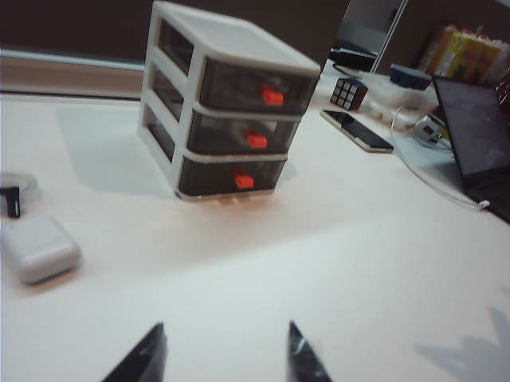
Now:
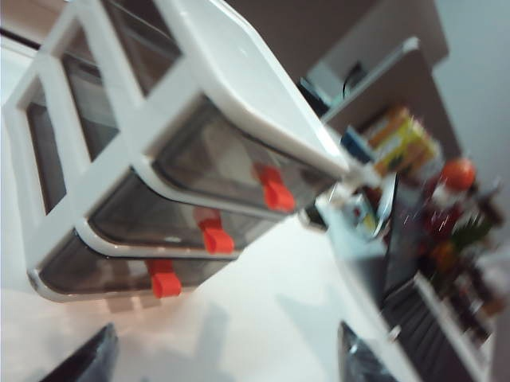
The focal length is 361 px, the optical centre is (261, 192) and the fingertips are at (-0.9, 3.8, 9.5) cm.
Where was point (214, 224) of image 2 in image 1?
[252, 133]
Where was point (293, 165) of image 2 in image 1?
[277, 77]
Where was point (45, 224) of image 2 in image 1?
[172, 167]
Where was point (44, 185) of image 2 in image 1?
[165, 152]
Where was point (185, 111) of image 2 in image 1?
[202, 69]
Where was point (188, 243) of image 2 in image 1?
[244, 151]
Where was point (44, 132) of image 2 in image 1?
[158, 131]
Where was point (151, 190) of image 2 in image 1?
[205, 117]
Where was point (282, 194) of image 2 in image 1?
[272, 94]
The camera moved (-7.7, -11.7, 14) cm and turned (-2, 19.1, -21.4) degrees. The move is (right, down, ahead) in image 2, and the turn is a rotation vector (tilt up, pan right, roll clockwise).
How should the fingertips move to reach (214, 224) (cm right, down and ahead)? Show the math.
In image 1: (252, 133)
Lens distortion: small
Without the rotation = (252, 133) rotated by (2, -19.1, 21.4) degrees = (155, 94)
Shift in y = 94 − 224 = -130 px
Pixels from centre = 94 − 192 = -98 px
Depth = (focal length × move down − pixels from centre × move ahead) ÷ shift = (361 × (-11.7) − (-98) × 14) ÷ (-130) = (-4223.7 − (-1372)) ÷ (-130) = -2851.7 ÷ (-130) = 21.9 cm
Right of the camera = (x − centre x) × depth ÷ focal length = (214 − 261) × 21.9 ÷ 361 = -2.9 cm
Down from the camera = (y − centre y) × depth ÷ focal length = (224 − 192) × 21.9 ÷ 361 = 1.9 cm
Offset = (right, down, depth) − fingertips = (-2.9, 1.9, 21.9) − (-0.9, 3.8, 9.5) = (-2.0, -1.9, 12.4) cm
Would the fingertips close on that exact spot? no
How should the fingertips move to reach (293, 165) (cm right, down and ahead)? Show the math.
In image 1: (277, 77)
Lens distortion: small
Without the rotation = (277, 77) rotated by (2, -19.1, 21.4) degrees = (202, 52)
Shift in y = 52 − 165 = -113 px
Pixels from centre = 52 − 192 = -140 px
Depth = (focal length × move down − pixels from centre × move ahead) ÷ shift = (361 × (-11.7) − (-140) × 14) ÷ (-113) = (-4223.7 − (-1960)) ÷ (-113) = -2263.7 ÷ (-113) = 20.0 cm
Right of the camera = (x − centre x) × depth ÷ focal length = (293 − 261) × 20.0 ÷ 361 = 1.8 cm
Down from the camera = (y − centre y) × depth ÷ focal length = (165 − 192) × 20.0 ÷ 361 = -1.5 cm
Offset = (right, down, depth) − fingertips = (1.8, -1.5, 20.0) − (-0.9, 3.8, 9.5) = (2.7, -5.3, 10.5) cm
Would the fingertips close on that exact spot? no
